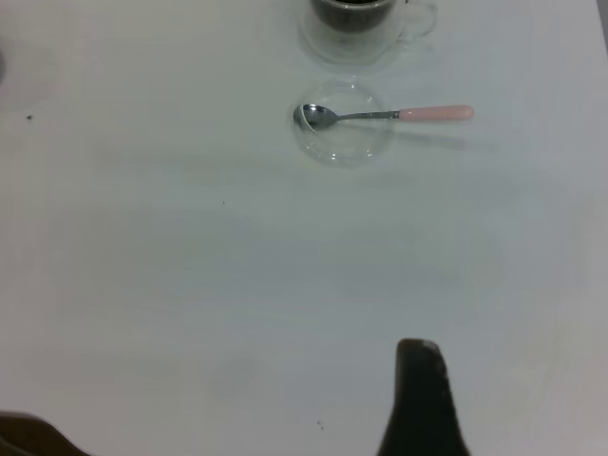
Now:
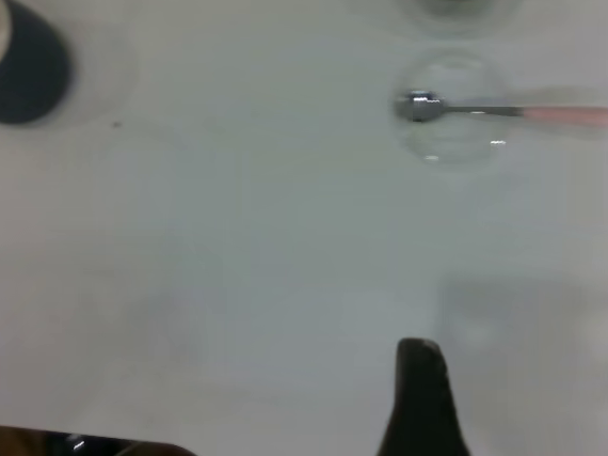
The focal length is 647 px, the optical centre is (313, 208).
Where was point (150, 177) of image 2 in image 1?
[57, 163]
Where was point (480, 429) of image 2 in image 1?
[367, 395]
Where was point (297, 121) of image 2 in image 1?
[204, 124]
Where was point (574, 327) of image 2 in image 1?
[453, 299]
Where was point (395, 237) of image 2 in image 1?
[289, 220]
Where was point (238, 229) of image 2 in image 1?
[138, 209]
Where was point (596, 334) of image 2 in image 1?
[473, 305]
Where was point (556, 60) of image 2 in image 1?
[427, 92]
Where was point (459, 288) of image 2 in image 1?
[347, 265]
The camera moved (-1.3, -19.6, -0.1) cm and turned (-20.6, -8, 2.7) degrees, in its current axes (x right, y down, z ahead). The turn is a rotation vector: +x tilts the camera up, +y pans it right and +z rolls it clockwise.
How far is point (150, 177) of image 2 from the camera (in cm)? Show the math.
Match in image 1: (57, 163)
Lens distortion: small
With the camera's turn undone = (57, 163) rotated by (20.6, 8, -2.7) degrees = (132, -69)
Shift in y = -69 - 177 = -246 px
Pixels from centre = -69 - 208 = -277 px
Depth = (focal length * move down - pixels from centre * move ahead) / shift = (647 * (-19.6) - (-277) * (-0.1)) / (-246) = (-12681.2 - 27.7) / (-246) = -12708.9 / (-246) = 51.7 cm
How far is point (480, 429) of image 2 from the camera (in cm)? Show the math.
Match in image 1: (367, 395)
Lens distortion: small
With the camera's turn undone = (367, 395) rotated by (20.6, 8, -2.7) degrees = (460, 154)
Shift in y = 154 - 429 = -275 px
Pixels from centre = 154 - 208 = -54 px
Depth = (focal length * move down - pixels from centre * move ahead) / shift = (647 * (-19.6) - (-54) * (-0.1)) / (-275) = (-12681.2 - 5.4) / (-275) = -12686.6 / (-275) = 46.1 cm
